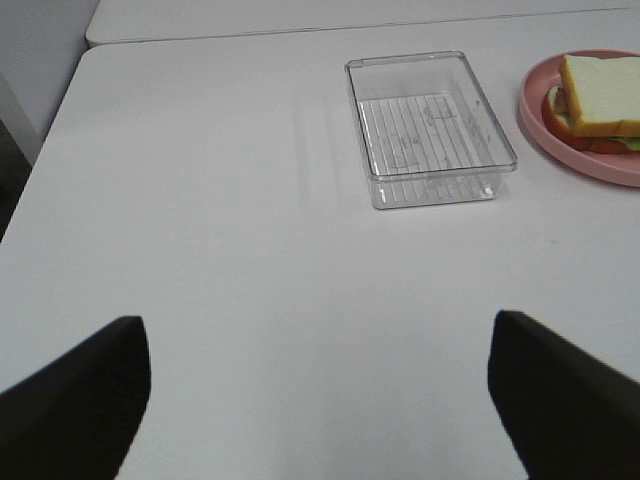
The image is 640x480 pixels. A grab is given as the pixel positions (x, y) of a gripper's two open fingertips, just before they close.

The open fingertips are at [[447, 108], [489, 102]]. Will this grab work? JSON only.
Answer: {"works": true}

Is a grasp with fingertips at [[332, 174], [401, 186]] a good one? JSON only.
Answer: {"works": false, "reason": "off_balance"}

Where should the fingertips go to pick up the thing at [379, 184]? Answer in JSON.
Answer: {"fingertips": [[453, 124], [498, 117]]}

